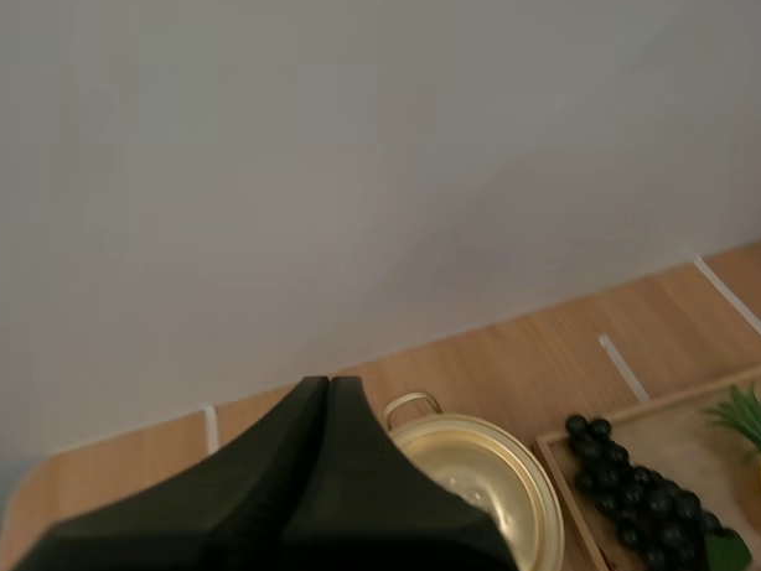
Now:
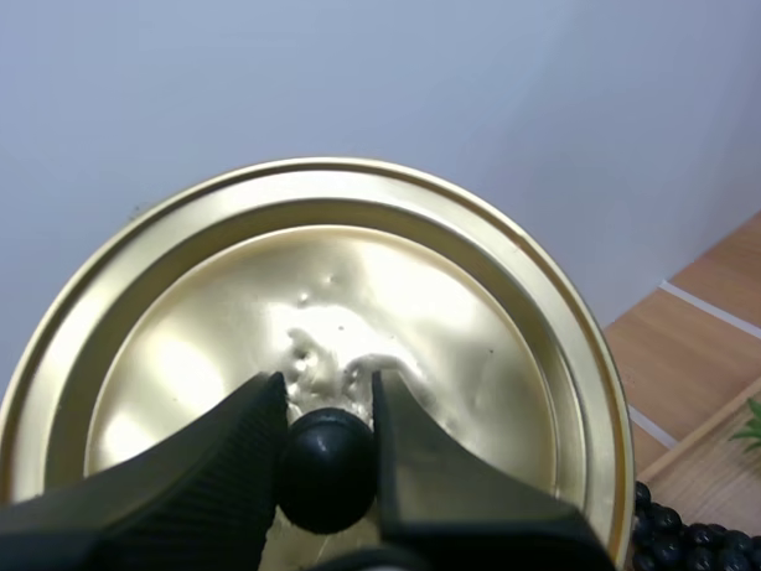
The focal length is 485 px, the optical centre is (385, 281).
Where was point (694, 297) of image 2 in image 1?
[720, 282]
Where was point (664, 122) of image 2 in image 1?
out of view
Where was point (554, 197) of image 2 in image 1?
[640, 143]
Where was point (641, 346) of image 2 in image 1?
[652, 309]
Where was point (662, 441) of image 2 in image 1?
[636, 393]
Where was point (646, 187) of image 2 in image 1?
[729, 162]
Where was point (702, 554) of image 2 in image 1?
[635, 488]
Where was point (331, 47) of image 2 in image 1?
out of view
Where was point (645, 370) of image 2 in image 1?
[646, 332]
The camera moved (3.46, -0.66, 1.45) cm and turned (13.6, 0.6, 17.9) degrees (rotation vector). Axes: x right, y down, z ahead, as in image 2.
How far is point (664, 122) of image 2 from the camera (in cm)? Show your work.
Same point in image 1: out of view, so can't triangulate
Estimated depth ≈ 45.2 cm
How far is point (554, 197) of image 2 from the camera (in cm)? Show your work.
Same point in image 1: (640, 143)
Lens distortion: small
With the camera's turn undone = (640, 143) rotated by (-13.6, -0.6, -17.9) degrees = (586, 195)
Parallax in x = 586 − 554 = 32 px
Pixels from centre = 586 − 385 = 201 px
Depth = (focal length × move right − pixels from centre × move ahead) / parallax = (485 × 3.46 − 201 × 1.45) / 32 = (1678.1 − 291.45) / 32 = 1386.65 / 32 = 43.3 cm
